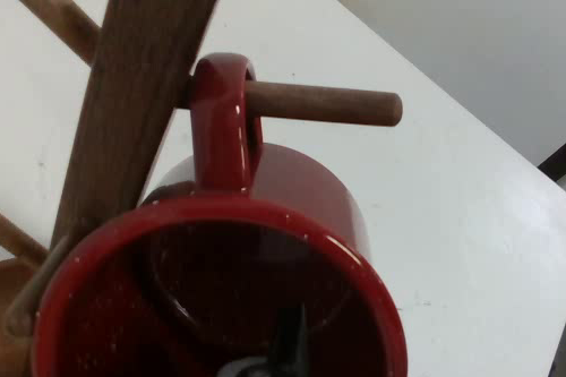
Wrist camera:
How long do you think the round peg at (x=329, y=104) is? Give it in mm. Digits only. 43
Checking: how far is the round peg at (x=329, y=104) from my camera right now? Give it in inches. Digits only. 7.3
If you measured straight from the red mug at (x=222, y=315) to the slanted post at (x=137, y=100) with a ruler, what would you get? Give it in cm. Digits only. 9.5
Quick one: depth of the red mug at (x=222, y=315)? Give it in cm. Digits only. 25.5
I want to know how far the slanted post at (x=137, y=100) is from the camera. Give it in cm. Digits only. 18.9
